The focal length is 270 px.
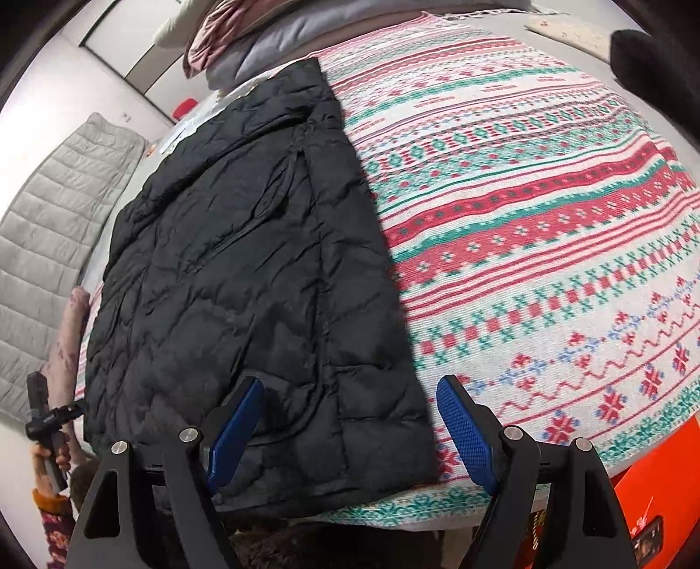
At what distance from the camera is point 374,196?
0.18 metres

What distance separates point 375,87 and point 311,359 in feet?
1.03

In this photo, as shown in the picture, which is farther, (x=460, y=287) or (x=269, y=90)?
(x=269, y=90)

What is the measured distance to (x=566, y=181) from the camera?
0.12 meters

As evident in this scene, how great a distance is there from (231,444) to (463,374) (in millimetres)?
104

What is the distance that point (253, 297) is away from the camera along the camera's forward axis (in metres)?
0.14

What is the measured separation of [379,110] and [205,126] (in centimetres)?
27.2

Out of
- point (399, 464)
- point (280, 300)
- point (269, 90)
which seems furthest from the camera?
point (269, 90)

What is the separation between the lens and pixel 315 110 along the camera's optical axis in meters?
0.24

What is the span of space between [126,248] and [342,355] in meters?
0.46

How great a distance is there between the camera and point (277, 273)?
14.9 centimetres

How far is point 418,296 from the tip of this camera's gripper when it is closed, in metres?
0.06

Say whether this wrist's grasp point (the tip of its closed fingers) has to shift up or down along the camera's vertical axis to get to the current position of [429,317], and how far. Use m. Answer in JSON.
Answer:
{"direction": "up", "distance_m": 0.029}

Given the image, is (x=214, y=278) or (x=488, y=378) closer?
(x=488, y=378)

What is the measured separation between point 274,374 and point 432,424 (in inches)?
3.16

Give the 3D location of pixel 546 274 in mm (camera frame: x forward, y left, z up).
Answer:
(113, -103, 15)

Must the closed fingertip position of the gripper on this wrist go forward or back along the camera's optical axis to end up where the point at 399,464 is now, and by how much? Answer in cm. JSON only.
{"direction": "back", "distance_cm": 3.0}

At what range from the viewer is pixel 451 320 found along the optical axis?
0.13 meters

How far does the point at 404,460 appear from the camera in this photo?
100 millimetres

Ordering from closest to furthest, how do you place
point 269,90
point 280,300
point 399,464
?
point 399,464 < point 280,300 < point 269,90

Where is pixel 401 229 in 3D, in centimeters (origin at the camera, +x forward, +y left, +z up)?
(15.9, -3.2, 4.5)

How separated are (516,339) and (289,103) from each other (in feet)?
1.03

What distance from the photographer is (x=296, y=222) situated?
16.9cm

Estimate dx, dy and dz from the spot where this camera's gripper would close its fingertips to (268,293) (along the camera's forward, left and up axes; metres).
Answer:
(0.014, 0.044, 0.041)

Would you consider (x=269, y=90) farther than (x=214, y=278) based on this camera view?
Yes

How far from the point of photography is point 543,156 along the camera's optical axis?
0.13 m

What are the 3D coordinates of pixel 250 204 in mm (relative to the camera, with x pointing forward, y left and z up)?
(184, 73, 74)
